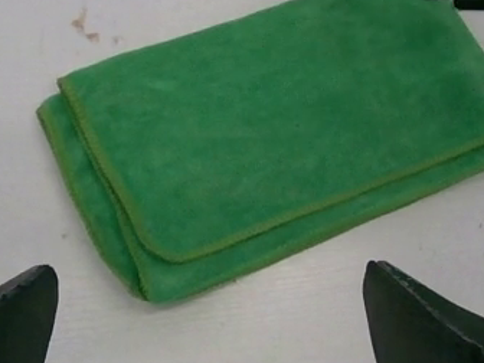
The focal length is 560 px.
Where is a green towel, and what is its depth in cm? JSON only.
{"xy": [219, 149], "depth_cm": 33.9}
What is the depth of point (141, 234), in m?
0.311
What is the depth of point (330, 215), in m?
0.338
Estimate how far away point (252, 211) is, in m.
0.330
